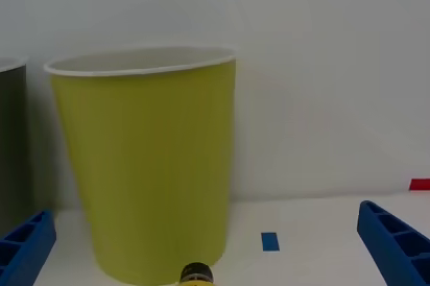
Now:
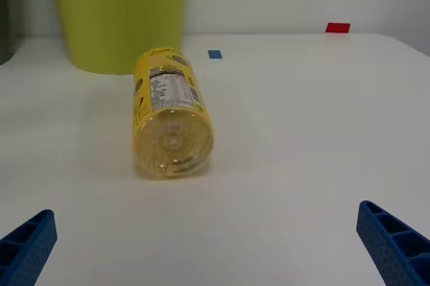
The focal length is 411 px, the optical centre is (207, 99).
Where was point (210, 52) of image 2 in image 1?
[263, 236]
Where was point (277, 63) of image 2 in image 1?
[350, 258]
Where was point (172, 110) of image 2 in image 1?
out of view
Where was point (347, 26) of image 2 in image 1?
out of view
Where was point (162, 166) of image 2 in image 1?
out of view
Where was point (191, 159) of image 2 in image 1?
out of view
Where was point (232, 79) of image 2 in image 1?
out of view
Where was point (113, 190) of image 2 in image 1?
out of view
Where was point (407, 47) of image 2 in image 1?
out of view
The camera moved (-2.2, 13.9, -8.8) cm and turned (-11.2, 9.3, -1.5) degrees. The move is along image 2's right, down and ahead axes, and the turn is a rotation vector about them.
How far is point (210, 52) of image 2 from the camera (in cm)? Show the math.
Match in image 1: (263, 236)
Lens distortion: small
With the camera's turn undone = (263, 236) rotated by (11.2, -9.3, 1.5) degrees = (192, 151)
Shift in y = 151 - 52 = 99 px
Pixels from centre = 151 - 99 = 52 px
Depth = (focal length * move down - pixels from centre * move ahead) / shift = (411 * 13.9 - 52 * (-8.8)) / 99 = (5712.9 - (-457.6)) / 99 = 6170.5 / 99 = 62.3 cm
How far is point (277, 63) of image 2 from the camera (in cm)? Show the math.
Match in image 1: (350, 258)
Lens distortion: small
With the camera's turn undone = (350, 258) rotated by (11.2, -9.3, 1.5) degrees = (270, 169)
Shift in y = 169 - 63 = 106 px
Pixels from centre = 169 - 99 = 70 px
Depth = (focal length * move down - pixels from centre * move ahead) / shift = (411 * 13.9 - 70 * (-8.8)) / 106 = (5712.9 - (-616)) / 106 = 6328.9 / 106 = 59.7 cm
